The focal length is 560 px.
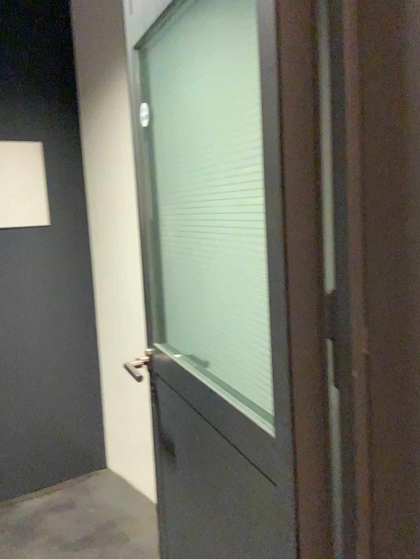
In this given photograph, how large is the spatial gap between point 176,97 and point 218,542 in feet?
3.11

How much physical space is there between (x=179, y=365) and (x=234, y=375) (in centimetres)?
29

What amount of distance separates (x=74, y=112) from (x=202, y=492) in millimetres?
2291

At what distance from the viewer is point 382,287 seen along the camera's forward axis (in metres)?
0.71

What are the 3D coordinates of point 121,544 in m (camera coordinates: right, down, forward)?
(-0.38, 1.13, 2.39)

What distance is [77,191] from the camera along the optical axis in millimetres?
2959

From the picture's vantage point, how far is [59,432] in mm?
3024

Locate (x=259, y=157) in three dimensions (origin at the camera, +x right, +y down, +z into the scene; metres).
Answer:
(0.08, -0.19, 0.85)

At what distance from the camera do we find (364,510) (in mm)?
773

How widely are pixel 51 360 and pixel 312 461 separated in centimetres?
233

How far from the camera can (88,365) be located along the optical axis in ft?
10.1

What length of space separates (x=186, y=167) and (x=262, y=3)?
1.37 ft

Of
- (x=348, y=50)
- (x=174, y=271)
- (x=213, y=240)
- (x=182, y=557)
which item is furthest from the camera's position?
(x=182, y=557)

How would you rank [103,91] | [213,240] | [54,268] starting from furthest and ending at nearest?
[54,268] > [103,91] > [213,240]

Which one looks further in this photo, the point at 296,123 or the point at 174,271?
the point at 174,271

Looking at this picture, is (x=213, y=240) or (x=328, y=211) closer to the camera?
(x=328, y=211)

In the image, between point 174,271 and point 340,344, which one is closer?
point 340,344

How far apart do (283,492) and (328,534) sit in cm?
9

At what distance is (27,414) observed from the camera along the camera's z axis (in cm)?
292

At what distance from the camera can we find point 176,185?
48.6 inches

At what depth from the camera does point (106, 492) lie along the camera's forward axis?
113 inches

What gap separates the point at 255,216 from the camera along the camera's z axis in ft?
2.93

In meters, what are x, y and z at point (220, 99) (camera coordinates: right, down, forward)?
(0.02, -0.32, 0.97)
